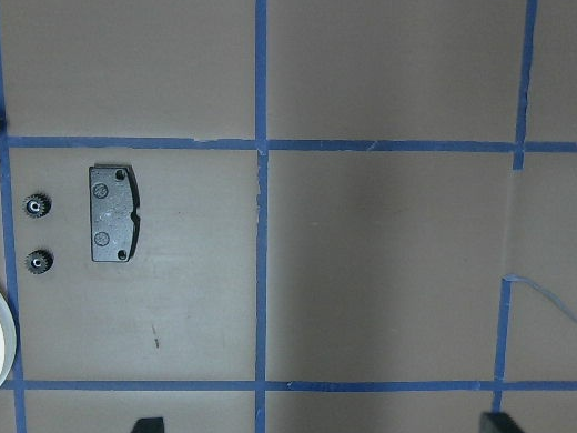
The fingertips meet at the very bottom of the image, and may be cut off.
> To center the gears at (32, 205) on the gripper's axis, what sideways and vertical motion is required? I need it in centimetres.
left 24.1, then up 5.6
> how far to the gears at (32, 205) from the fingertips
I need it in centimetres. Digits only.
40.7
